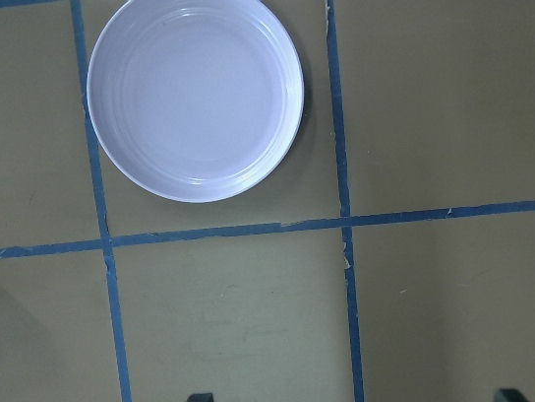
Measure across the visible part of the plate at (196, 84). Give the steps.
True size ≈ 20.1 cm
Edge pixels: (88, 100), (303, 100)
Apparent size = 303 − 88 = 215 px
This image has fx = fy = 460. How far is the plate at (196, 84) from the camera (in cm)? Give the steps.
Distance from the camera = focal length × true size / apparent size = 460 × 20.1 / 215 = 43.0 cm
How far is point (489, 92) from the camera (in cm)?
43.5
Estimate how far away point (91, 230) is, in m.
0.461
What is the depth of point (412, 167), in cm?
44.5
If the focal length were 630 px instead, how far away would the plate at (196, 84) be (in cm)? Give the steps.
Distance from the camera = focal length × true size / apparent size = 630 × 20.1 / 215 = 58.9 cm
